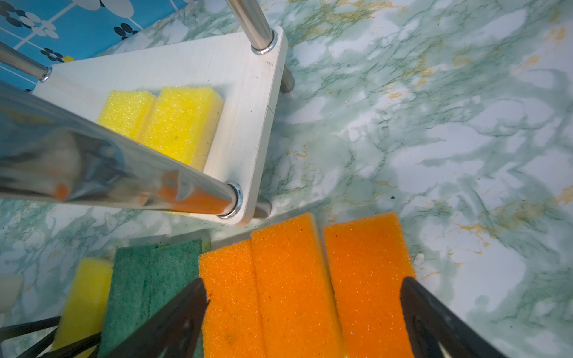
A list of the two items meant to run from right to left was accidentally written left to right. Which item heads that mistaken list, the green sponge at pixel (154, 271) or the orange sponge at pixel (301, 326)?
=> The green sponge.
In a mirror-image copy of this photo, is the orange sponge at pixel (301, 326) to the left or right of the green sponge at pixel (154, 271)?
=> Left.
When handing tools across in bottom-to-top image order, which of the orange sponge at pixel (301, 326) or the green sponge at pixel (154, 271) passes over first?
=> The orange sponge.
If a waterline drawn on the image rose steadily from its bottom edge, which of the green sponge at pixel (154, 271) or the orange sponge at pixel (301, 326) would it reach first?
=> The orange sponge.
